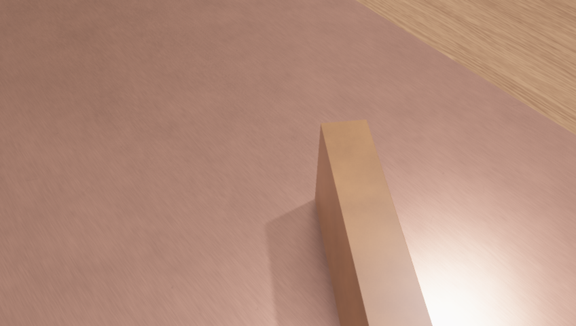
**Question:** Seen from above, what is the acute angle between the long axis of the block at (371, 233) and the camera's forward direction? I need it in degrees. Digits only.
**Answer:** 8

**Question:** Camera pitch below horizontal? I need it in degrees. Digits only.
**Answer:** 48

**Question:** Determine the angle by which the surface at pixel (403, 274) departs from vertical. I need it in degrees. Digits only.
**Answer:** 90

